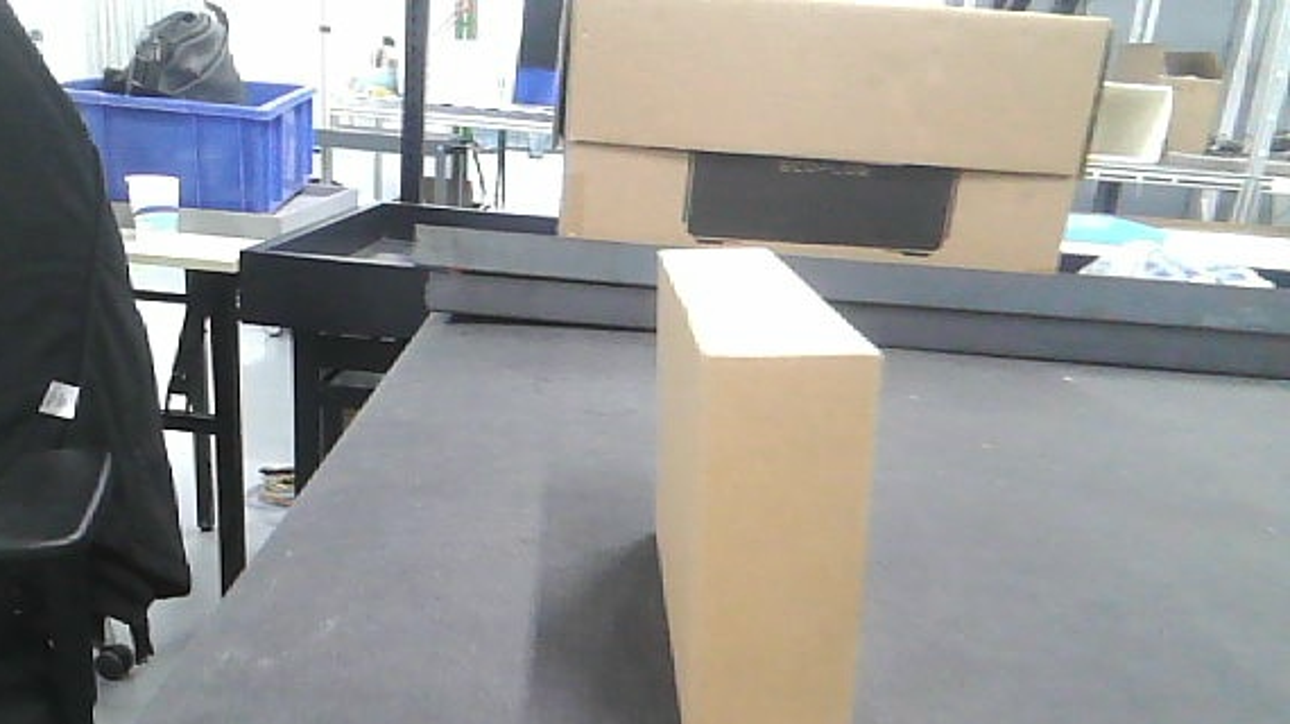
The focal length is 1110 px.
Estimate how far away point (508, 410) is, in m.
0.794
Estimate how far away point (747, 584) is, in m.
0.357
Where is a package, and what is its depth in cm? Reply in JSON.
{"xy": [770, 378], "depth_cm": 33.6}
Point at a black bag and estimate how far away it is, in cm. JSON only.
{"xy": [182, 57], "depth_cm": 165.4}
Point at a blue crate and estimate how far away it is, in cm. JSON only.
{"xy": [236, 157], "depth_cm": 164.6}
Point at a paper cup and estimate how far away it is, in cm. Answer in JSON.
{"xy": [150, 191], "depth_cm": 156.6}
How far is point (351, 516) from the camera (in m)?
0.595
